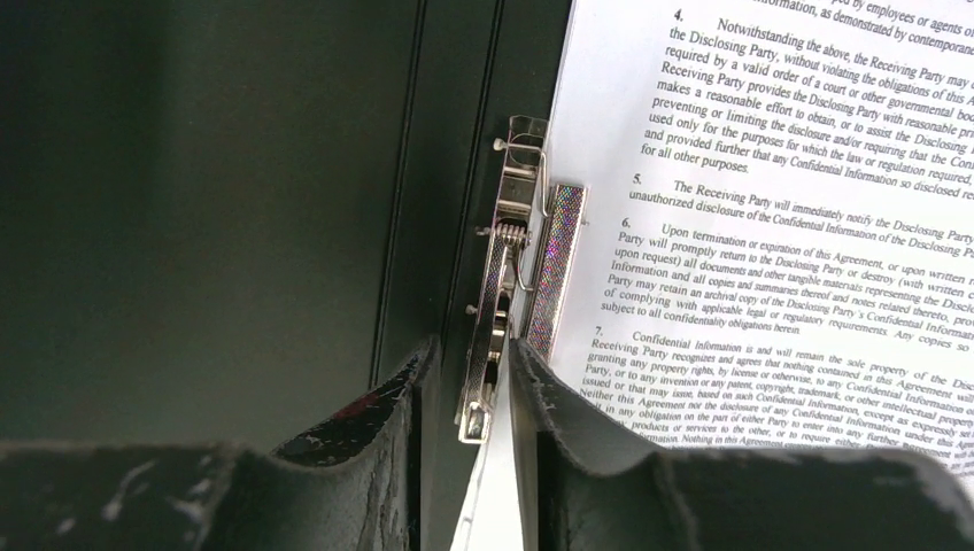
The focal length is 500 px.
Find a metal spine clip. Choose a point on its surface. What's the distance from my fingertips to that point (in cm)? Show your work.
Where the fingertips would meet: at (474, 347), depth ≈ 14.9 cm
Metal spine clip: at (525, 163), depth ≈ 14.3 cm
Ahead = object depth - fingertip depth = 14.3 - 14.9 = -0.6 cm
Right of the fingertips ≈ 1.5 cm
Down from the fingertips ≈ -5.4 cm
Straight-line distance = √(ahead² + right² + down²) = √((-0.6)² + 1.5² + (-5.4)²) = 5.6 cm
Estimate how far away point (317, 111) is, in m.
0.135
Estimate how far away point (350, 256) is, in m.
0.148
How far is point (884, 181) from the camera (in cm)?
14.8
